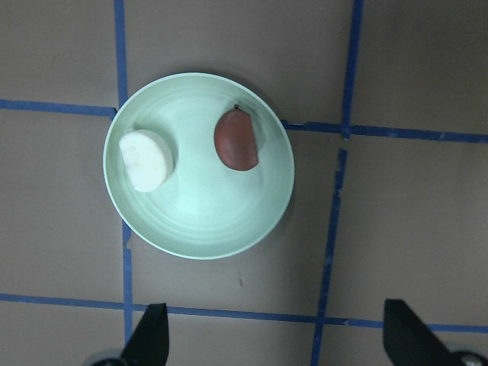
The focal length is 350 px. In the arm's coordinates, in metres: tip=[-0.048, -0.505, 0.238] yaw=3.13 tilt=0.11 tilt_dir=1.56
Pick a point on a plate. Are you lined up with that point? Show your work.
Plate: pixel (212, 210)
Spot straight below the gripper: (258, 188)
Error right in the image ≈ -0.053 m
Error up in the image ≈ -0.026 m
Image right, in the arm's axes = (cos(yaw), sin(yaw)) = (cos(3.13), sin(3.13)) = (-1.000, 0.012)
Image up, in the arm's axes = (-sin(yaw), cos(yaw)) = (-0.012, -1.000)
Move = error right * image right + error up * image up = -0.053 * (-1.000, 0.012) + (-0.026) * (-0.012, -1.000) = (0.053, 0.025) m
New position = tip + move = (-0.048, -0.505) + (0.053, 0.025) = (0.005, -0.480) m
Distance to move = sqrt(0.053^2 + 0.025^2) = 0.059 m
Lined up (within 0.02 m)? 0.059 >= 0.02, so no
